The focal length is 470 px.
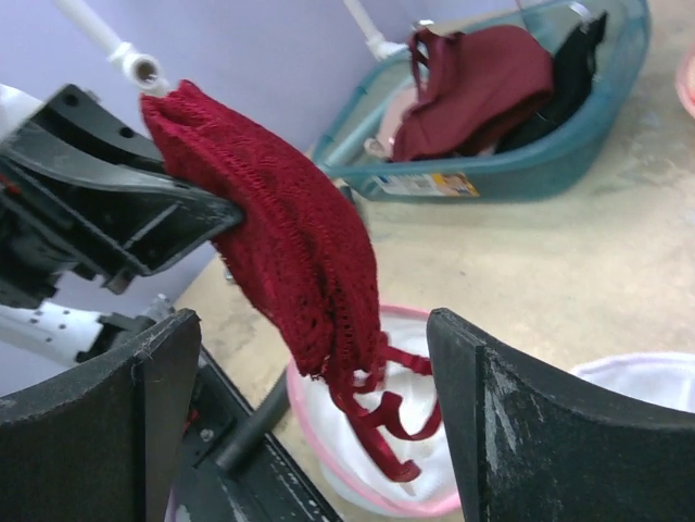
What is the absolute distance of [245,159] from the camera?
0.157m

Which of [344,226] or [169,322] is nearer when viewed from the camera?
[169,322]

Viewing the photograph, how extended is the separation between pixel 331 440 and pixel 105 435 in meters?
0.296

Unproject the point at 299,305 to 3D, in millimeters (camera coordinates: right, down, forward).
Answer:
(-17, 15, 161)

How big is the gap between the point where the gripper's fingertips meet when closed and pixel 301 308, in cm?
1.3

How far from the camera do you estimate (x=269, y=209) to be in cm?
15.4

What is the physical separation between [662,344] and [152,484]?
1.149ft

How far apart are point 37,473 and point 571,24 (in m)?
0.613

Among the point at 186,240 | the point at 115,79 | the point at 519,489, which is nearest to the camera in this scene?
the point at 519,489

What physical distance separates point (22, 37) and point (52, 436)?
0.757m

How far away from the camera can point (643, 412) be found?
7.1 centimetres

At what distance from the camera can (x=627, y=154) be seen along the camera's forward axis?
1.486ft

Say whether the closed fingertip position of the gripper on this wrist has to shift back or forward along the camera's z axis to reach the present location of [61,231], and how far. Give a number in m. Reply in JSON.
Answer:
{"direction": "forward", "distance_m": 0.096}

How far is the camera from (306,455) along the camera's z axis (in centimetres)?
44.3

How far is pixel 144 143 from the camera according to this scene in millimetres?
243

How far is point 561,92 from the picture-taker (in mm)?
448

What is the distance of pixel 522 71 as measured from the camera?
0.451m

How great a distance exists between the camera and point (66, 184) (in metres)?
0.234

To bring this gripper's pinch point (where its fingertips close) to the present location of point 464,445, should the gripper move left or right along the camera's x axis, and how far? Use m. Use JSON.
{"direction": "right", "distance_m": 0.039}

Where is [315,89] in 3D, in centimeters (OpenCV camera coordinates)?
(-6.1, -31.9, 88.3)

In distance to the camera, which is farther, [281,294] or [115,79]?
[115,79]

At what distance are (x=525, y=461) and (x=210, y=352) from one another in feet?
1.980

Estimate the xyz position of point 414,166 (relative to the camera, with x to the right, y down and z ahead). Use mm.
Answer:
(67, -95, 486)

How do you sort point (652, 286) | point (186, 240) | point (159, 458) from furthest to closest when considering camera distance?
point (652, 286) > point (186, 240) > point (159, 458)

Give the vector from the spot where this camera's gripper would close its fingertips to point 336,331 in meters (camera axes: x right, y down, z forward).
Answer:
(0.007, 0.007, 0.016)

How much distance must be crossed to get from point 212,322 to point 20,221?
0.413m

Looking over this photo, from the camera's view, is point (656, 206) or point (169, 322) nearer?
point (169, 322)
